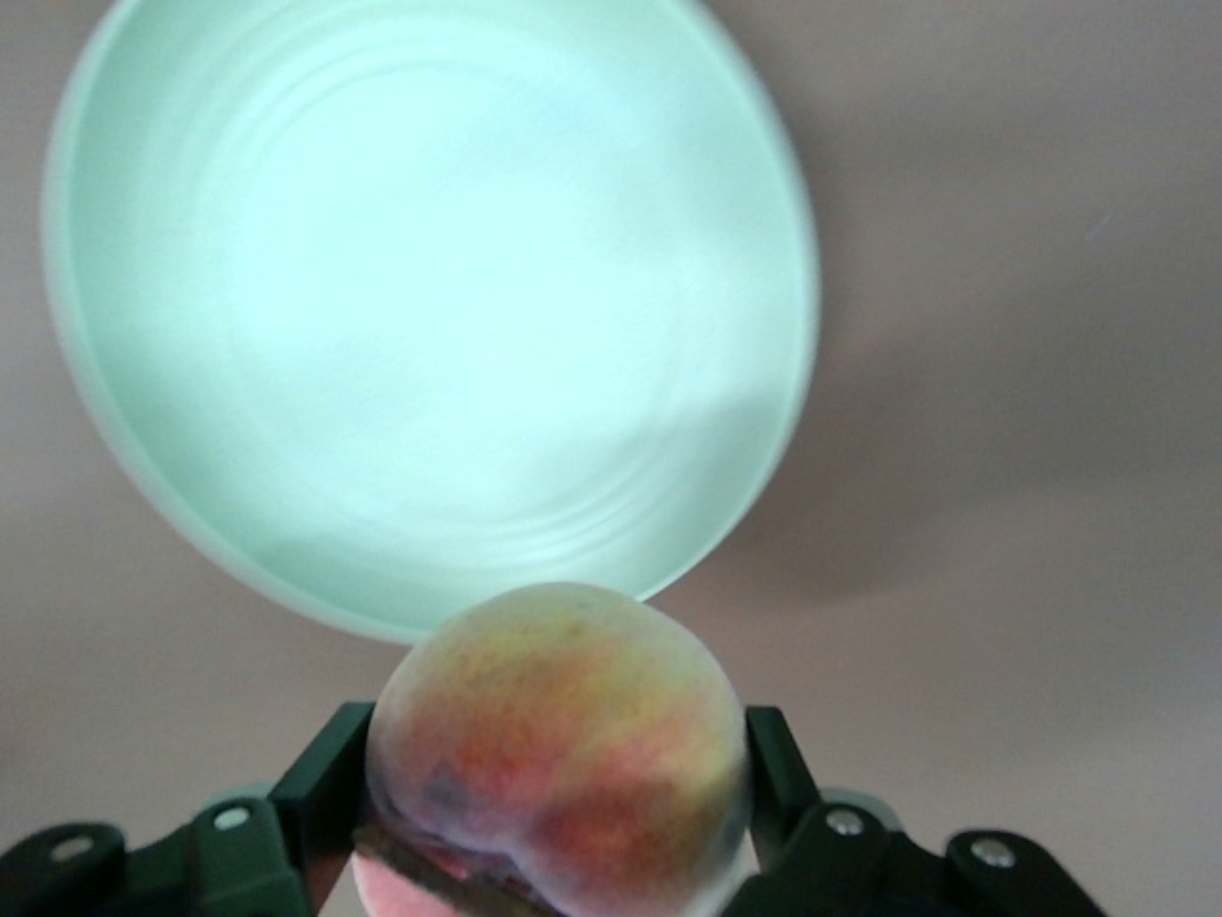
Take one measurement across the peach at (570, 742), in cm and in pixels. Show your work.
Actual size: about 6.6 cm
Opposite edges: (399, 665), (743, 821)
Size in pixels = sqrt((743 - 399)^2 + (821 - 665)^2) = 378 px
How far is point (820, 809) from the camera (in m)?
0.11
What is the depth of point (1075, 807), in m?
0.32
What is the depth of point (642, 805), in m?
0.11
